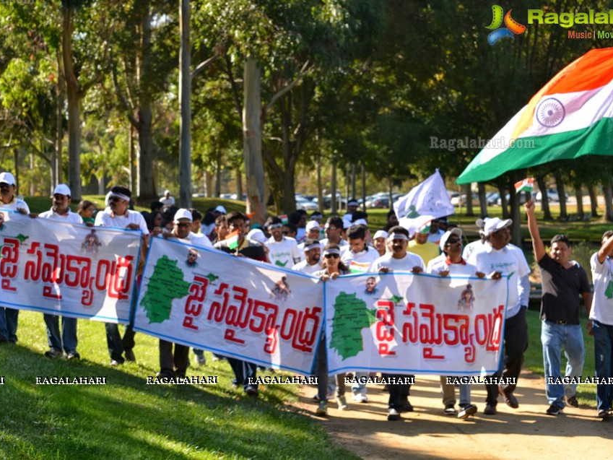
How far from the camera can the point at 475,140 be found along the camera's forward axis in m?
31.7

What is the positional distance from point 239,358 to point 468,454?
2.74 metres

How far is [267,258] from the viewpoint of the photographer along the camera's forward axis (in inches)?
466

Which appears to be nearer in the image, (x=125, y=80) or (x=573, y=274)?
(x=573, y=274)

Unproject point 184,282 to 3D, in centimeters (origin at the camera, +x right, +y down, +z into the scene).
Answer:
(-135, 58, 1054)

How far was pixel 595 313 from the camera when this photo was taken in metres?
10.7

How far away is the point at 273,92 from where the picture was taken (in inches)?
1422

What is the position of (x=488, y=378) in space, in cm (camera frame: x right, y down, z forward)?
(203, 165, 1074)

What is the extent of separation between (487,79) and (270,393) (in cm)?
2192

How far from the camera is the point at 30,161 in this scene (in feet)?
231

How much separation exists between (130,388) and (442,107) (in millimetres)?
26387

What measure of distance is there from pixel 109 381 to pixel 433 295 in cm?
358

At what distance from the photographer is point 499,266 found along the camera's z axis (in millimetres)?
10773

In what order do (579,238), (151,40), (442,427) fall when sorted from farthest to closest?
(579,238)
(151,40)
(442,427)

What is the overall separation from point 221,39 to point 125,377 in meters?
15.6

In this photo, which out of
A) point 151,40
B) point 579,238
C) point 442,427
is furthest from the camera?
point 579,238

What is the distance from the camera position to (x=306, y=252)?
37.3 ft

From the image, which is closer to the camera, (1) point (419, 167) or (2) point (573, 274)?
(2) point (573, 274)

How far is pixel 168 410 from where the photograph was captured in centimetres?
912

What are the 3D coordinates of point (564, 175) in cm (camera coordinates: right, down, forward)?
(902, -192, 3360)

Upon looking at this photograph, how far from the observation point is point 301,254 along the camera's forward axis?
13.8 m

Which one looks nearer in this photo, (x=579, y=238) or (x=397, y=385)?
(x=397, y=385)

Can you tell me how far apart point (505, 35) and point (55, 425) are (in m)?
26.1
